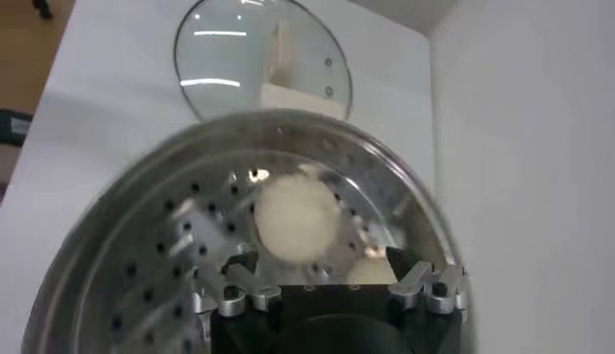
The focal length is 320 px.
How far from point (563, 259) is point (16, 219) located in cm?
62.8

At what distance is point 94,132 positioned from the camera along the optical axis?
385 mm

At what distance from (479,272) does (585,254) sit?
0.140m

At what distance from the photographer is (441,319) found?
0.477 ft

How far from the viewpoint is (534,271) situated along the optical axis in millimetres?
409

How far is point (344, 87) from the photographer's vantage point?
1.806 ft

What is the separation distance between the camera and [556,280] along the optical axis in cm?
38.5

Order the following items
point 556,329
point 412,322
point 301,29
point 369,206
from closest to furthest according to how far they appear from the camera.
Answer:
1. point 412,322
2. point 369,206
3. point 556,329
4. point 301,29

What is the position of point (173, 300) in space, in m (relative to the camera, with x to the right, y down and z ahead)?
(-0.104, 0.090, 0.240)

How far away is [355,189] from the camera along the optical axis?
0.311 m

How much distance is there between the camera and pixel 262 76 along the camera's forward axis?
1.621 feet

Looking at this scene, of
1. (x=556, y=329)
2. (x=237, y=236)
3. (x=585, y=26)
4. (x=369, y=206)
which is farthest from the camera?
(x=585, y=26)

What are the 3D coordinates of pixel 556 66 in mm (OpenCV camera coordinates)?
(346, -162, 439)

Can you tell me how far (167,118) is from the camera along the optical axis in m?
0.423

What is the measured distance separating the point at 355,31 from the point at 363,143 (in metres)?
0.418

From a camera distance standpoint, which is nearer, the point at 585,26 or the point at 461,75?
the point at 585,26

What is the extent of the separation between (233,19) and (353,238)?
1.324ft

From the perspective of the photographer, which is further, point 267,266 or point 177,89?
point 177,89

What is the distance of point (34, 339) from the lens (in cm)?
15.2

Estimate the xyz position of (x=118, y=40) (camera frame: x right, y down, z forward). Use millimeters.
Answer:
(-259, -192, 424)

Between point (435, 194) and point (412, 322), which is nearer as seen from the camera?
point (412, 322)

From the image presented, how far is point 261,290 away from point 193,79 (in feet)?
1.264

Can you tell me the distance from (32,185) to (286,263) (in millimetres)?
302
